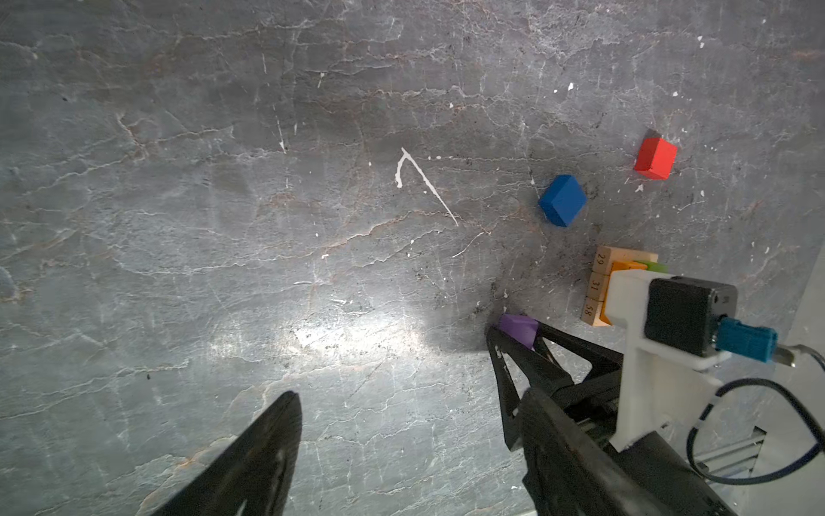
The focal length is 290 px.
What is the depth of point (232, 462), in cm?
6.7
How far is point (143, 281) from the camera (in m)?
0.16
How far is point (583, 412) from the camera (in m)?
0.18
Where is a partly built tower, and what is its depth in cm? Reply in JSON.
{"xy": [598, 287], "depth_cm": 28.4}
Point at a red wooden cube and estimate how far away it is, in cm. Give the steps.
Location: (656, 158)
Edges: (638, 152), (673, 164)
Apparent size = √((673 - 638)² + (164 - 152)²) = 37 px
True size ≈ 3.4 cm
Depth = focal length × true size / apparent size = 290 × 3.4 / 37 = 26.6 cm
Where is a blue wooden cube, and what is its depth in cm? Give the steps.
Location: (561, 198)
Edges: (547, 187), (579, 212)
Apparent size = √((579 - 547)² + (212 - 187)²) = 41 px
True size ≈ 3.4 cm
Depth = focal length × true size / apparent size = 290 × 3.4 / 41 = 24.0 cm
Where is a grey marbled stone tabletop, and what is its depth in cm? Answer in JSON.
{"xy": [224, 224], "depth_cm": 17.1}
